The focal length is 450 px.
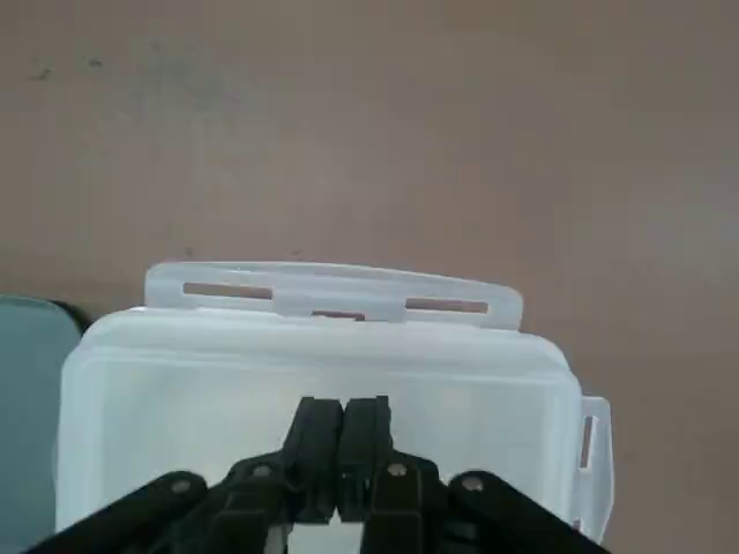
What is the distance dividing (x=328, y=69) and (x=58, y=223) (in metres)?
0.209

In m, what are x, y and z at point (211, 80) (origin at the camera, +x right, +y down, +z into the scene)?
(-0.109, -0.136, 0.299)

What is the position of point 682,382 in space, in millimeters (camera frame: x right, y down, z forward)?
(236, 77, 338)

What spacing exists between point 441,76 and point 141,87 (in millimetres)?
204

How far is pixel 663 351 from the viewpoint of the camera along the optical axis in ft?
1.099

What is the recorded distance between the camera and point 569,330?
328 millimetres

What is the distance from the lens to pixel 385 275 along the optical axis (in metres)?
0.313

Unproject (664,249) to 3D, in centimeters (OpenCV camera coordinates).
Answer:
(21.8, -2.4, 33.2)

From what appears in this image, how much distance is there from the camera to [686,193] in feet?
1.088

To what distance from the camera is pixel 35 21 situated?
28.9cm

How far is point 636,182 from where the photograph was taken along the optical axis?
32.8 cm

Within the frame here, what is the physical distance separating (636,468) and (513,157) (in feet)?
0.828

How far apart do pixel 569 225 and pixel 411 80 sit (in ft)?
0.506

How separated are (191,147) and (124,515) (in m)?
0.265

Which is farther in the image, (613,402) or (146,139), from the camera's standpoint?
(613,402)

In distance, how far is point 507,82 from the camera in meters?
0.316

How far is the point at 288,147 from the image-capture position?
1.002ft

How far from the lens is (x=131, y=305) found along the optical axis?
30.0 cm

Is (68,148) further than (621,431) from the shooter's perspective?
No

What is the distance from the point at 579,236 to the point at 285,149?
0.219 m
